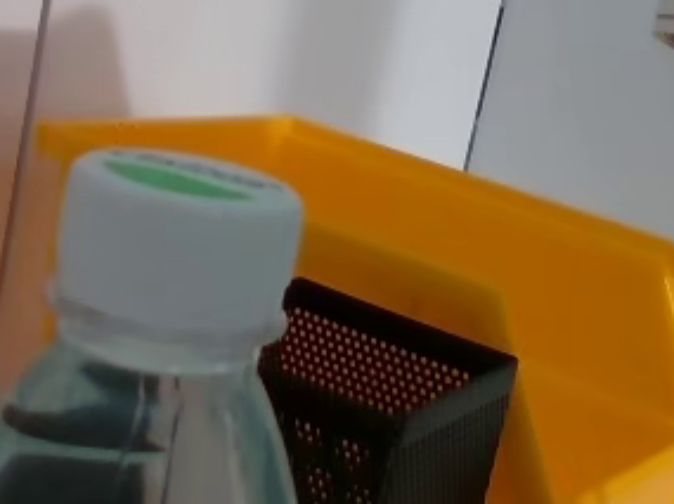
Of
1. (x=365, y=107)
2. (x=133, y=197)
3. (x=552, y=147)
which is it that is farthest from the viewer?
(x=552, y=147)

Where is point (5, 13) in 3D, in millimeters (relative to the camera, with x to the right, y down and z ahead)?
(-114, -83, 508)

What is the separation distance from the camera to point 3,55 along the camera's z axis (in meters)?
0.514

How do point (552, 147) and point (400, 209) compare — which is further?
point (552, 147)

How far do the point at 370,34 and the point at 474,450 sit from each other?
0.401 m

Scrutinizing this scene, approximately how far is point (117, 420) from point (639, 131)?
0.689 metres

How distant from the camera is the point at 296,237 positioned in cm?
19.5

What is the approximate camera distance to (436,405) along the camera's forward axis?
334 mm

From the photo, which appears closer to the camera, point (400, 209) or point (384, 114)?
point (400, 209)

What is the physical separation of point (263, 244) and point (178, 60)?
423 millimetres

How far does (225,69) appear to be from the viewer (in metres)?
0.632

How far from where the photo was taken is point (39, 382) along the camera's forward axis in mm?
198

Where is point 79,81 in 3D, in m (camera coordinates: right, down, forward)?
(-0.097, -0.065, 0.552)

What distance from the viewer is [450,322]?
0.402m

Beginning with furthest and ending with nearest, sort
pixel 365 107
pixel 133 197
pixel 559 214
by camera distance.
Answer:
pixel 365 107 → pixel 559 214 → pixel 133 197

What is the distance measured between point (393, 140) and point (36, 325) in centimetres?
27.5

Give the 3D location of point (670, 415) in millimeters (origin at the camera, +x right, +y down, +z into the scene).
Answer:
(117, 57, 501)

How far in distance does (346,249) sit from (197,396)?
225 mm

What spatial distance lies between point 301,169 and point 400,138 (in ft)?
0.767

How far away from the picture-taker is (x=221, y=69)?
631 mm

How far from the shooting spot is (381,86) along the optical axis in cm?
76.5

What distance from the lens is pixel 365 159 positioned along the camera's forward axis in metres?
0.564

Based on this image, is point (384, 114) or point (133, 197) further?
point (384, 114)
